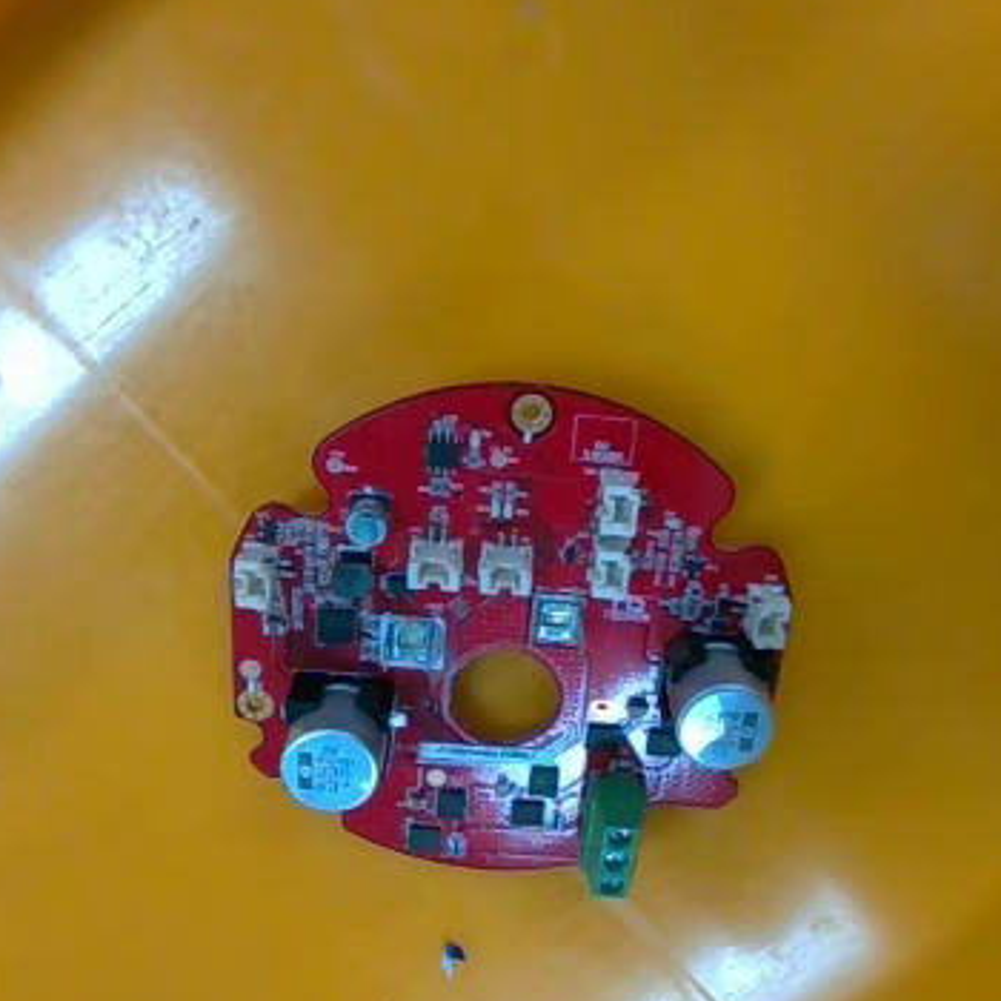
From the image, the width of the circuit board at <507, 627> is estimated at 0.087 meters.
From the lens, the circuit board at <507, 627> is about 0.184 meters away.
